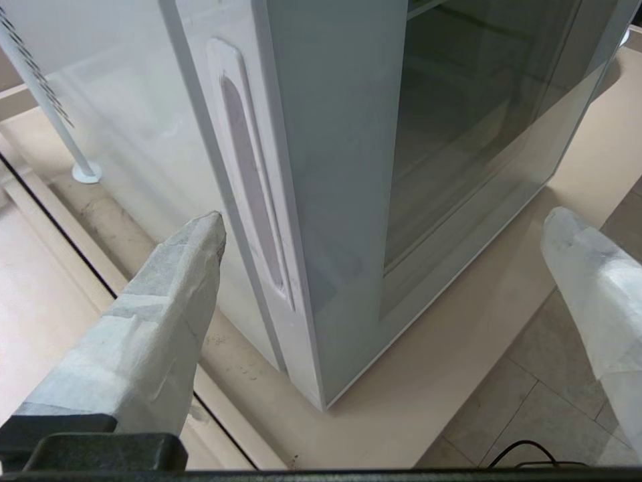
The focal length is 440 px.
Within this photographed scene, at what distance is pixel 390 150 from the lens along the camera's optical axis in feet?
0.629

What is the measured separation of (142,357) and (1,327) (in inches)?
17.36

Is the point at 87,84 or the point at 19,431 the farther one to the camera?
the point at 87,84

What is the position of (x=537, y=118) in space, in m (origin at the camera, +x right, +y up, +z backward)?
(0.172, 0.097, -0.334)

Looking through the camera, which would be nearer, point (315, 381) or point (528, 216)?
point (315, 381)

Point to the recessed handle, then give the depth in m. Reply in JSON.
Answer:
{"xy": [248, 188], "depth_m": 0.174}

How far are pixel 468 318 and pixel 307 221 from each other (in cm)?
29.3

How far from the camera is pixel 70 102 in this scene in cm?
36.5

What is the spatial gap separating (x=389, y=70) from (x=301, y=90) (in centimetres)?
4.5

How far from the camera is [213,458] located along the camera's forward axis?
1.099ft

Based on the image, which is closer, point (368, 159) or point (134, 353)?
point (134, 353)

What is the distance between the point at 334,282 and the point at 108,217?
1.302 feet

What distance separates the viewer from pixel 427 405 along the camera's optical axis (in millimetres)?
365

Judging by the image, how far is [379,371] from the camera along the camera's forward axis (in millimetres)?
386

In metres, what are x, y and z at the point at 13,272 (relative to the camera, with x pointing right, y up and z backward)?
(-0.322, -0.033, -0.477)

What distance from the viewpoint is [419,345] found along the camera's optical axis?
398mm

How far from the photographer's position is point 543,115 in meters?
0.343

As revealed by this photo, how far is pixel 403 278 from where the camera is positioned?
0.309 meters
